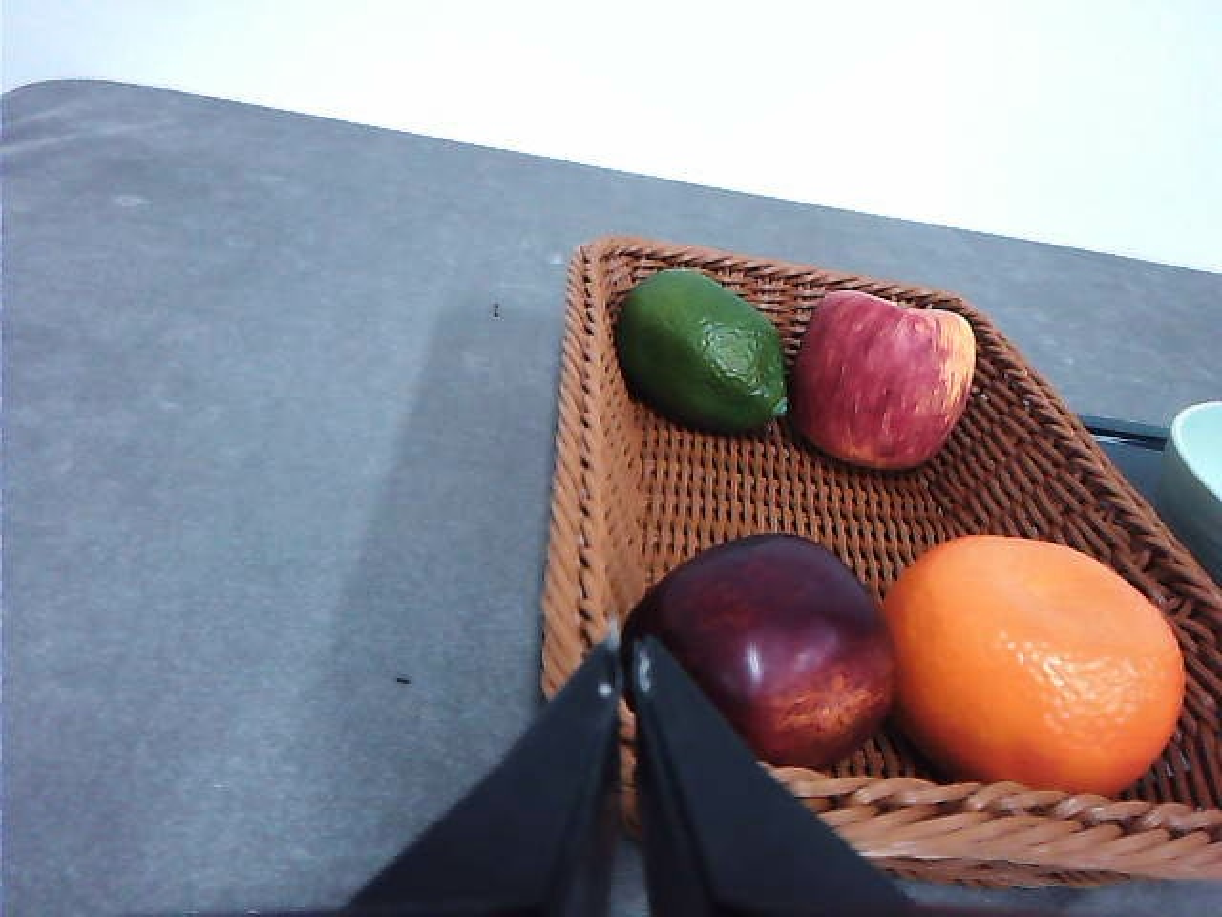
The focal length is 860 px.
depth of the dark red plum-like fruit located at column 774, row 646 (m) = 0.201
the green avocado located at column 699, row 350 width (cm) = 5.8
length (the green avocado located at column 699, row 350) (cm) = 8.1
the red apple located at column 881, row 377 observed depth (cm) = 33.4
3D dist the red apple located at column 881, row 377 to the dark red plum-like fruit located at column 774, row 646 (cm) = 16.5
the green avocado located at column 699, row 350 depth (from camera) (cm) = 34.7
